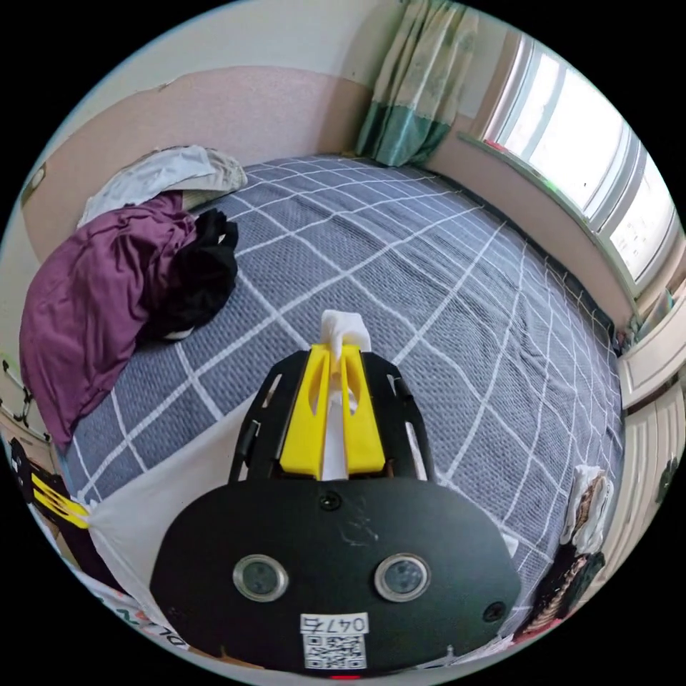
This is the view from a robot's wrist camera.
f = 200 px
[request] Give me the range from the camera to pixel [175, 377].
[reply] It's roughly 24.3 centimetres from the lens.
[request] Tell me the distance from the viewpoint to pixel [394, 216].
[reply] Looks like 57.4 centimetres.
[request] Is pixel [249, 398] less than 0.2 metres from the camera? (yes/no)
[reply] no
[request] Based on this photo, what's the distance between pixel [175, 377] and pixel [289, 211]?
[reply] 52.2 centimetres
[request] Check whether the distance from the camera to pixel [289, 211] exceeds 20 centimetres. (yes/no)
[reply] yes
